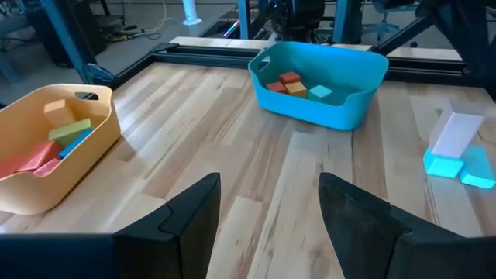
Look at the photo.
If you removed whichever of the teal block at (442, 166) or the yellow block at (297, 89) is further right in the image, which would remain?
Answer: the yellow block
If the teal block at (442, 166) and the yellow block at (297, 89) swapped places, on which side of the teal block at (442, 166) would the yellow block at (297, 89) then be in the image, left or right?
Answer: right
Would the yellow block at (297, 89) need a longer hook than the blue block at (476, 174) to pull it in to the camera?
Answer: yes
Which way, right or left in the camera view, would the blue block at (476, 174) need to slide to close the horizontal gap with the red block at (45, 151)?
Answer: left
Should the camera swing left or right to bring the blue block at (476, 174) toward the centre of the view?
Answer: right
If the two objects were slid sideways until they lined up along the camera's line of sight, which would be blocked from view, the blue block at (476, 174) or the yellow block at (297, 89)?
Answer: the yellow block
